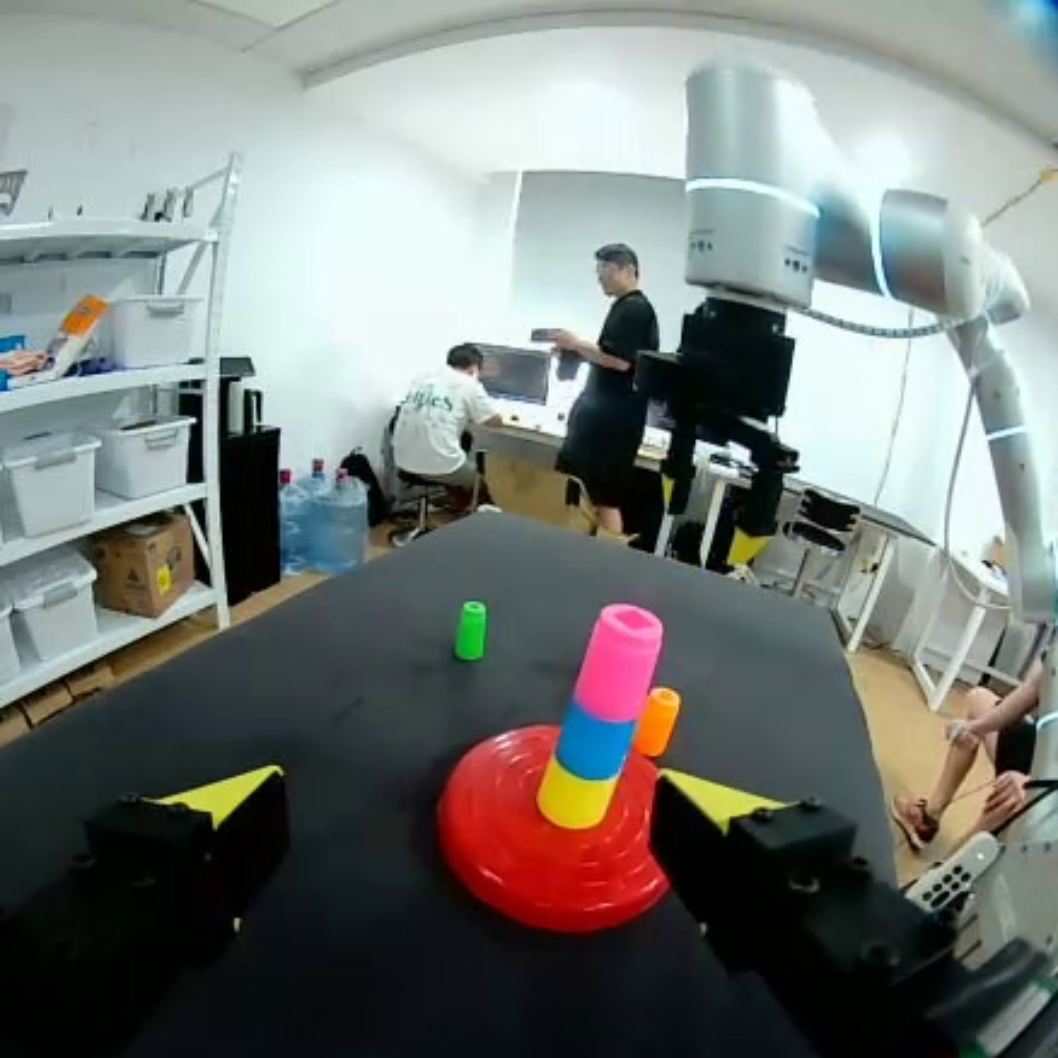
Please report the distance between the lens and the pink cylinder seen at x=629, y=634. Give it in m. 0.241 m
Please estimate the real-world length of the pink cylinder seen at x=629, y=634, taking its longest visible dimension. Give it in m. 0.061 m
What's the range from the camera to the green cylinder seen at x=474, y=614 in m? 0.492 m
